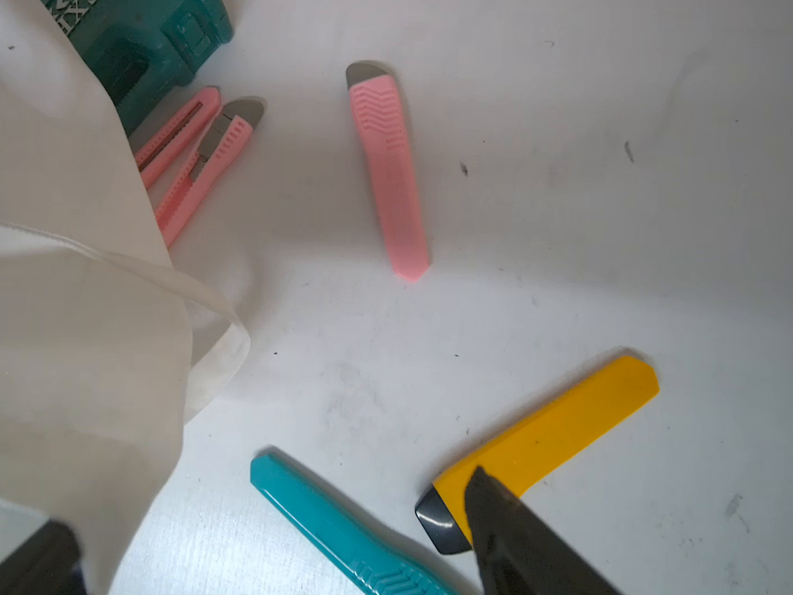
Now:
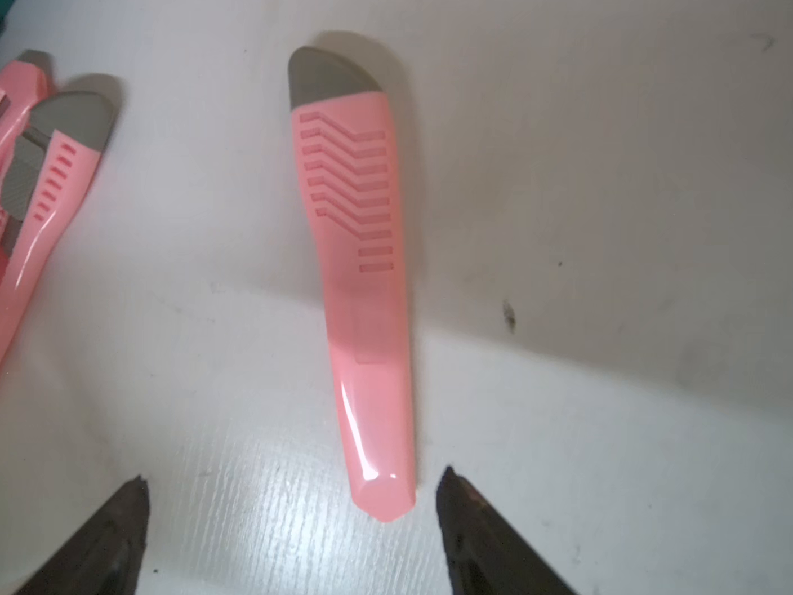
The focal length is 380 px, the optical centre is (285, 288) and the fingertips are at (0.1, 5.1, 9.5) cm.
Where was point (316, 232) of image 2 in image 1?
[364, 135]
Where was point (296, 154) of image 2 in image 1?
[352, 107]
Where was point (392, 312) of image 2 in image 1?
[405, 166]
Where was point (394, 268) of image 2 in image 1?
[404, 146]
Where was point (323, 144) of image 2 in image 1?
[366, 98]
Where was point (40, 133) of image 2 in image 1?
[223, 117]
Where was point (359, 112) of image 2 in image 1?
[382, 83]
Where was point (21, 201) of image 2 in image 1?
[210, 148]
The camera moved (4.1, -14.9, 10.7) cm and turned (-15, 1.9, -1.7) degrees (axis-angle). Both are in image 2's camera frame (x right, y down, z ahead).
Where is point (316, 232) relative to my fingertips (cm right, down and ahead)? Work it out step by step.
In image 1: (364, 135)
Lens distortion: small, but non-square pixels can throw off triangulation
Depth ≈ 12.8 cm
Right of the camera = (x - centre x) × depth / focal length = (316 - 285) × 12.8 / 380 = 1.0 cm
Down from the camera = (y - centre y) × depth / focal length = (232 - 288) × 12.8 / 380 = -1.9 cm
Offset = (right, down, depth) - fingertips = (1.0, -1.9, 12.8) - (0.1, 5.1, 9.5) = (0.9, -7.0, 3.3) cm
Between the fingers? no
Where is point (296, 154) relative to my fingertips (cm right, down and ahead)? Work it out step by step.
In image 1: (352, 107)
Lens distortion: small, but non-square pixels can throw off triangulation
Depth ≈ 12.8 cm
Right of the camera ≈ 0.4 cm
Down from the camera ≈ -4.2 cm
Offset = (right, down, depth) - fingertips = (0.4, -4.2, 12.8) - (0.1, 5.1, 9.5) = (0.3, -9.3, 3.3) cm
Between the fingers? no
